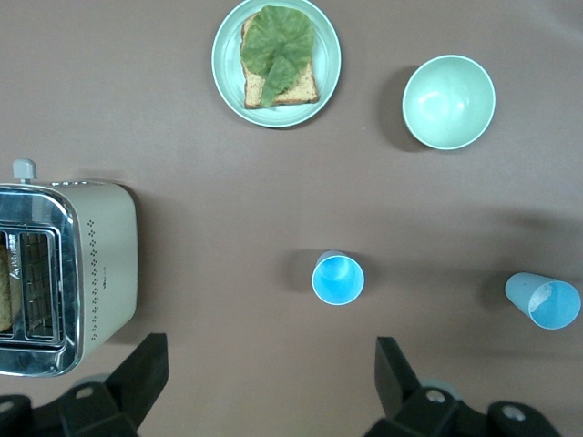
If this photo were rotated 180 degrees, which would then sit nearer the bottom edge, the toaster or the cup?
The toaster.

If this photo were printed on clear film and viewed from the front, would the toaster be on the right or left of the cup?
Left.

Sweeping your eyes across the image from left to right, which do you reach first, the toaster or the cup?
The toaster.

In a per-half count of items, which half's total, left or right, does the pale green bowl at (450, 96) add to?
Right.

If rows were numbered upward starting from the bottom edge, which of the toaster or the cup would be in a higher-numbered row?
The toaster.

